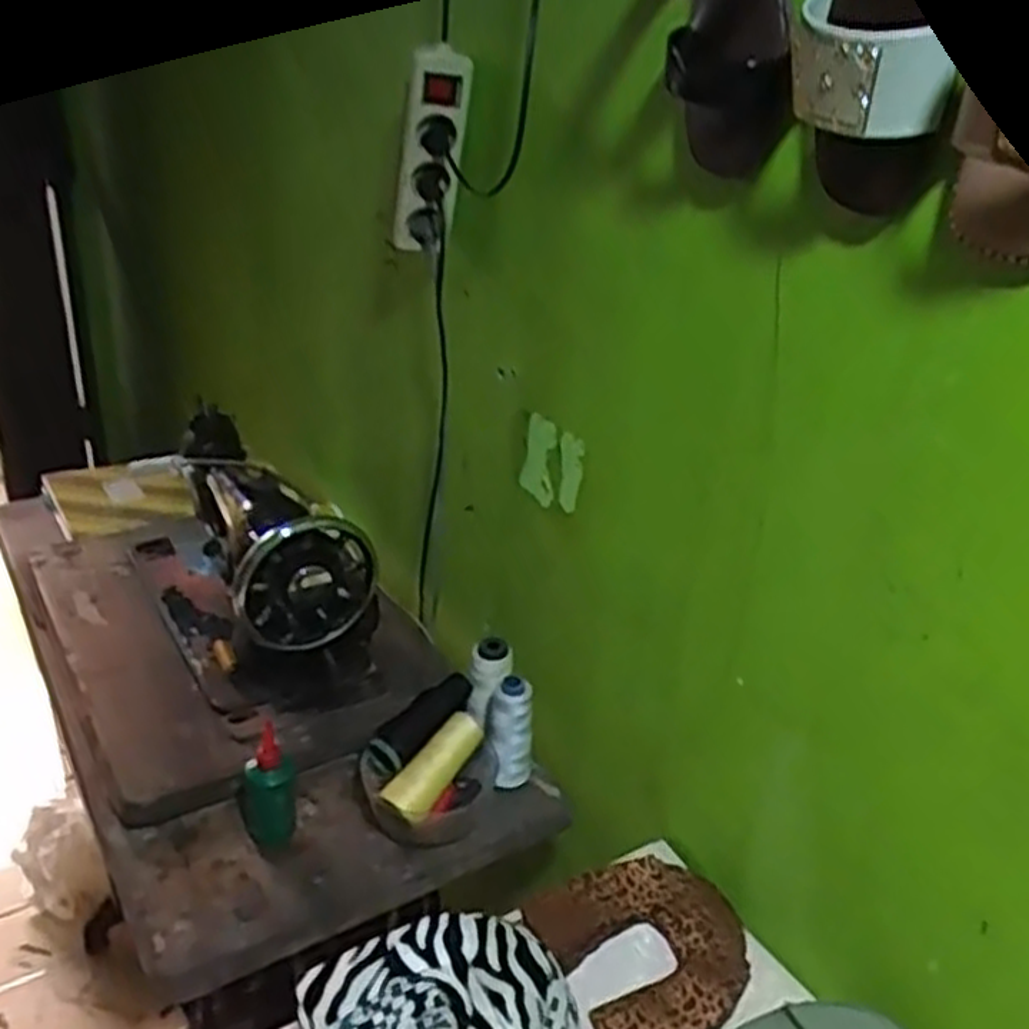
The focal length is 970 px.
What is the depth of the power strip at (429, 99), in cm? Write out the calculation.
Opposite edges: (446, 43), (418, 251)
Physical span ≈ 19.0 cm
Span in pixels = sqrt((446 - 418)^2 + (251 - 43)^2) = 210 px
Depth = focal length * physical span / span in pixels = 970 * 19.0 / 210 = 87.8 cm
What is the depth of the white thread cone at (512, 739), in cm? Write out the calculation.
Opposite edges: (510, 674), (509, 790)
Physical span ≈ 10.9 cm
Span in pixels = sqrt((510 - 509)^2 + (790 - 674)^2) = 116 px
Depth = focal length * physical span / span in pixels = 970 * 10.9 / 116 = 91.1 cm
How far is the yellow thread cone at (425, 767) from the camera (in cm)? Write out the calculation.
Opposite edges: (479, 724), (396, 811)
Physical span ≈ 11.1 cm
Span in pixels = sqrt((479 - 396)^2 + (811 - 724)^2) = 120 px
Depth = focal length * physical span / span in pixels = 970 * 11.1 / 120 = 89.7 cm
